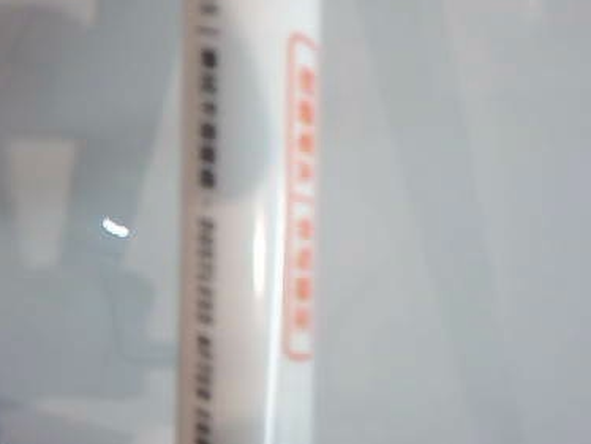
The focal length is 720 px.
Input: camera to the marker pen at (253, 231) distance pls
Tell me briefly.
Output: I'd say 3.2 inches.
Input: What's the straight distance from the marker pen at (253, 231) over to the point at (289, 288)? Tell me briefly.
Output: Somewhere around 0.3 inches.
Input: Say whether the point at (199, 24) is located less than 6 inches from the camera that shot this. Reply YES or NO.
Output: YES
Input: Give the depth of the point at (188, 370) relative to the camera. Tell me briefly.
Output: Depth: 3.2 inches.
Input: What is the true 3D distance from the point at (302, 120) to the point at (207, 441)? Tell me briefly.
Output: Roughly 1.5 inches in a straight line.
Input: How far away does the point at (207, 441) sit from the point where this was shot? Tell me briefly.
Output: About 3.2 inches from the camera.
